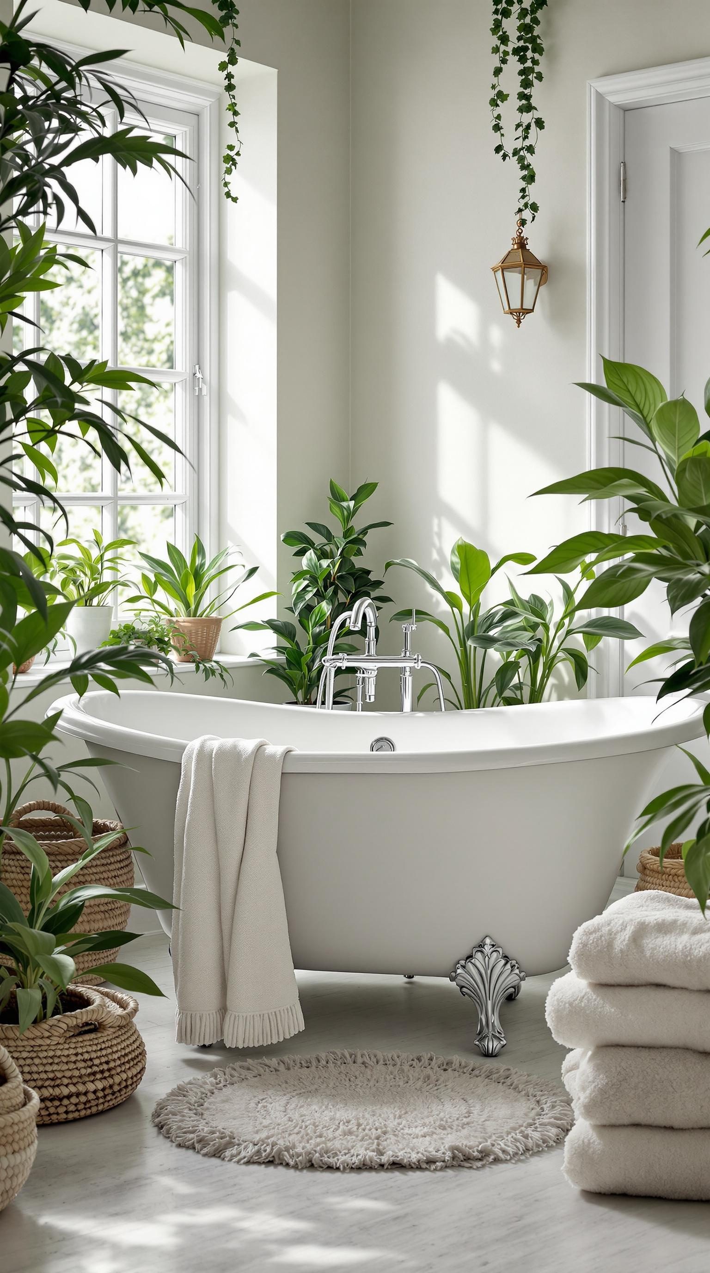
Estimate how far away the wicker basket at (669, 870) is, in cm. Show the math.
Opposite edges: (634, 888), (691, 888)
True span ≈ 13.5 cm
Span in the image = 691 − 634 = 57 px
Focal length ≈ 1320 px
Distance from the camera = focal length × true span ÷ span in the image = 1320 × 13.5 ÷ 57 = 312.6 cm
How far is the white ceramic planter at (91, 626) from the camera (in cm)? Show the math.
Opposite edges: (84, 606), (84, 652)
True span ≈ 13.2 cm
Span in the image = 652 − 606 = 46 px
Distance from the camera = focal length × true span ÷ span in the image = 1320 × 13.2 ÷ 46 = 378.8 cm
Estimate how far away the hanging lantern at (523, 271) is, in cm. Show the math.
Opposite edges: (520, 217), (517, 326)
True span ≈ 32.1 cm
Span in the image = √((520 − 517)² + (326 − 217)²) = 109 px
Distance from the camera = focal length × true span ÷ span in the image = 1320 × 32.1 ÷ 109 = 388.7 cm
